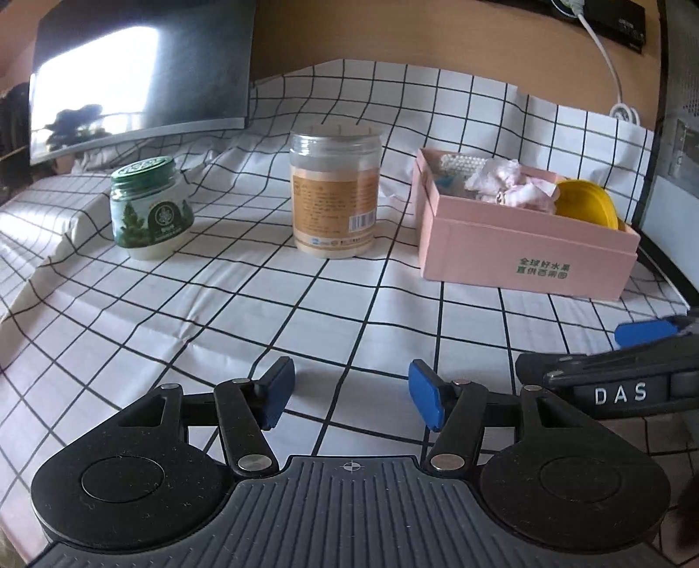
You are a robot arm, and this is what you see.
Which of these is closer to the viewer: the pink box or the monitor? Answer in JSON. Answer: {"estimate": "pink box"}
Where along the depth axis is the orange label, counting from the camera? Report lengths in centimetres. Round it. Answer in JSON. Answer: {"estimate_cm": 23}
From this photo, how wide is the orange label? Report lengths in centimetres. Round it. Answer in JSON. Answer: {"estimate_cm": 7}
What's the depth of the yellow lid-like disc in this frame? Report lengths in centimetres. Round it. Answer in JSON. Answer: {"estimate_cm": 24}
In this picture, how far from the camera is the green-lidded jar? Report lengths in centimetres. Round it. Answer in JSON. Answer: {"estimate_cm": 23}
